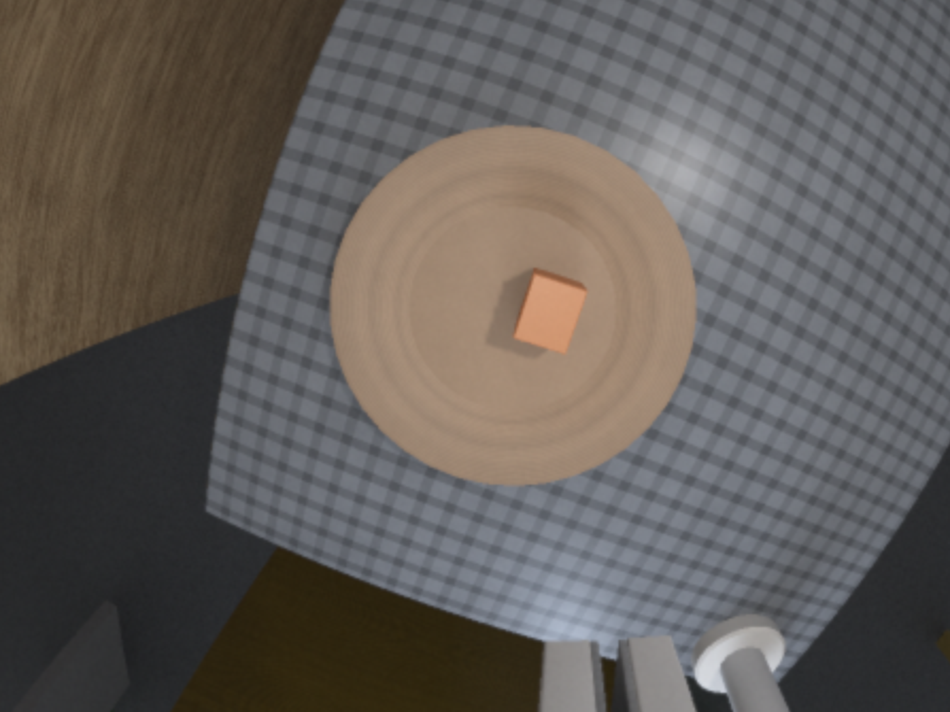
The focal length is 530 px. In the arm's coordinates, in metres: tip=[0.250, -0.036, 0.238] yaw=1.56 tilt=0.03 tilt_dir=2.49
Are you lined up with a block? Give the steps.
Block: pixel (549, 311)
Going straight down, the gripper lands at: (554, 344)
Offset right in the image ≈ -0.004 m
Offset up in the image ≈ 0.029 m
Image right, in the arm's axes = (cos(yaw), sin(yaw)) = (cos(1.56), sin(1.56)) = (0.011, 1.000)
Image up, in the arm's axes = (-sin(yaw), cos(yaw)) = (-1.000, 0.011)
Move = offset right · image right + offset up · image up = -0.004 · (0.011, 1.000) + 0.029 · (-1.000, 0.011) = (-0.029, -0.004) m
New position = tip + move = (0.250, -0.036) + (-0.029, -0.004) = (0.221, -0.040) m
Length of the move = √((-0.029)² + (-0.004)²) = 0.029 m
Lined up (within 0.02 m)? 0.029 ≥ 0.02, so no
